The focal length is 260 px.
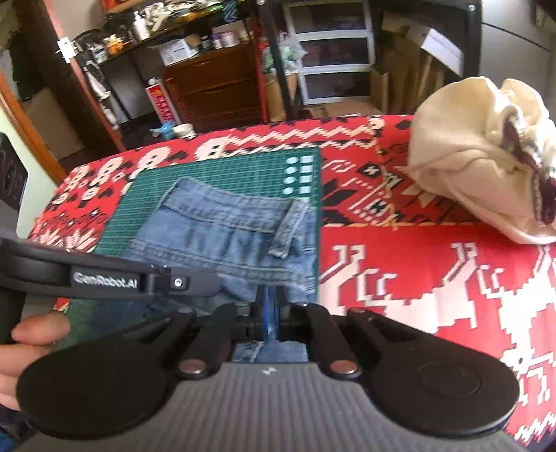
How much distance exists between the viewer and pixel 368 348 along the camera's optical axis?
0.065 metres

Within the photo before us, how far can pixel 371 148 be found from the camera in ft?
1.002

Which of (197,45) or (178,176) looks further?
(197,45)

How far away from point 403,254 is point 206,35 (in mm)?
1538

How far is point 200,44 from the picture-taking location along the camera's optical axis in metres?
1.185

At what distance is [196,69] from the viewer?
119.7 cm

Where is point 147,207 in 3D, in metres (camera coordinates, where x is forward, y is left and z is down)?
(0.334, 0.169, -0.030)

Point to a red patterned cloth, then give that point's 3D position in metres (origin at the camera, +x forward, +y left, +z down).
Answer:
(434, 278), at (0.183, -0.141, 0.042)

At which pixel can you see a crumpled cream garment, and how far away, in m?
(468,156), 0.167 m

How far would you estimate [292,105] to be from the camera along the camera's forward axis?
1168 mm

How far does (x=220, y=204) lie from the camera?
0.262m

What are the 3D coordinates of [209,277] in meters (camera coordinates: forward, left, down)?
(0.186, 0.043, 0.037)

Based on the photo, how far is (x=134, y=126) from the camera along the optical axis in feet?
5.819

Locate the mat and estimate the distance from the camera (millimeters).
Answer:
(222, 167), 349 millimeters

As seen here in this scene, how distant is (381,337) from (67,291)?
0.397 ft

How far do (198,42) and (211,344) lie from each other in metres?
1.598

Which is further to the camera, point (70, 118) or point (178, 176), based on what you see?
point (70, 118)

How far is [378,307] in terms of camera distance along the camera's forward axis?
0.604 ft

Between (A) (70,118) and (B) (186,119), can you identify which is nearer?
(B) (186,119)

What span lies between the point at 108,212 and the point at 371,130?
0.424 meters

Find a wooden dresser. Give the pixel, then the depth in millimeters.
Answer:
[212,87], 1277 millimeters
